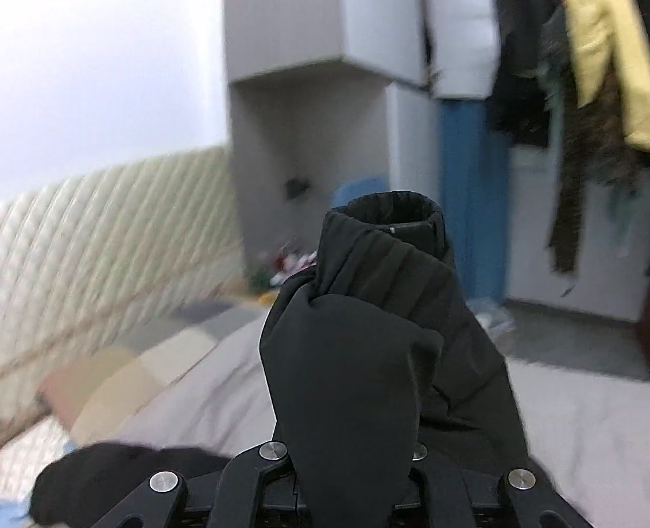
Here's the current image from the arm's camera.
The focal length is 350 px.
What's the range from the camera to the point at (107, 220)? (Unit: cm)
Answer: 79 centimetres
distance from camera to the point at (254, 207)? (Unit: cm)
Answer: 131 centimetres
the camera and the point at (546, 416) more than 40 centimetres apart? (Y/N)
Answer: Y
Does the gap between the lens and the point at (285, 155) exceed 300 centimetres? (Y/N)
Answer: N
